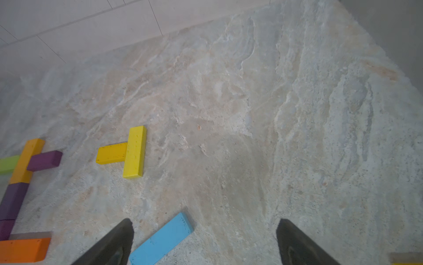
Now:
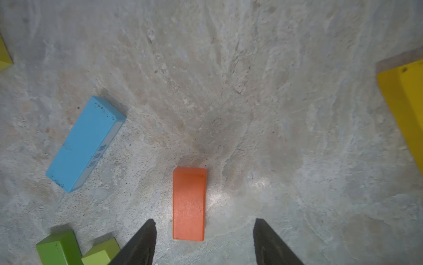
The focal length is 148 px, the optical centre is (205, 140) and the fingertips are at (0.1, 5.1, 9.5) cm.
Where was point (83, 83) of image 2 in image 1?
[175, 199]
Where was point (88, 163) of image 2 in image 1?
[159, 258]
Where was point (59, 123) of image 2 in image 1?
[149, 219]
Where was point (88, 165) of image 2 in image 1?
[158, 260]
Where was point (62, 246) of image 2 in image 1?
out of view
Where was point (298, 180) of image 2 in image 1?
out of view
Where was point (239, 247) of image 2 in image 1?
out of view
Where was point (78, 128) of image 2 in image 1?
[163, 231]
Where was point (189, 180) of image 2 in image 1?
out of view
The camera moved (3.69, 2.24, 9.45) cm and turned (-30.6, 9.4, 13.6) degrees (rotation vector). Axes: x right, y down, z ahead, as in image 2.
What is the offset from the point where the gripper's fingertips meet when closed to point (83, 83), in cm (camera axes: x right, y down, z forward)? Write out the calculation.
Match in image 1: (175, 199)
Lens distortion: small
With the camera's turn undone = (175, 199) rotated by (30.6, -9.4, -13.6) degrees = (157, 126)
Parallax in x = 157 − 83 = 74 px
Pixels from centre = 157 − 205 = -48 px
Depth = (focal length × move right − pixels from centre × move ahead) / parallax = (148 × 3.69 − (-48) × 9.45) / 74 = (546.12 − (-453.6)) / 74 = 999.72 / 74 = 13.5 cm
Right of the camera ≈ -11.1 cm
Down from the camera ≈ -4.9 cm
From the fingertips = (right, down, depth) − fingertips = (-11.1, -4.9, 13.5) − (0.1, 5.1, 9.5) = (-11.2, -10.0, 4.0) cm
Between the fingers? no
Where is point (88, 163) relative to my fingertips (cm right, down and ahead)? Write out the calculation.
Match in image 1: (159, 258)
Lens distortion: small
With the camera's turn undone = (159, 258) rotated by (30.6, -9.4, -13.6) degrees = (161, 172)
Parallax in x = 161 − 88 = 73 px
Pixels from centre = 161 − 205 = -44 px
Depth = (focal length × move right − pixels from centre × move ahead) / parallax = (148 × 3.69 − (-44) × 9.45) / 73 = (546.12 − (-415.8)) / 73 = 961.92 / 73 = 13.2 cm
Right of the camera ≈ -10.4 cm
Down from the camera ≈ 1.9 cm
From the fingertips = (right, down, depth) − fingertips = (-10.4, 1.9, 13.2) − (0.1, 5.1, 9.5) = (-10.5, -3.2, 3.7) cm
Between the fingers? no
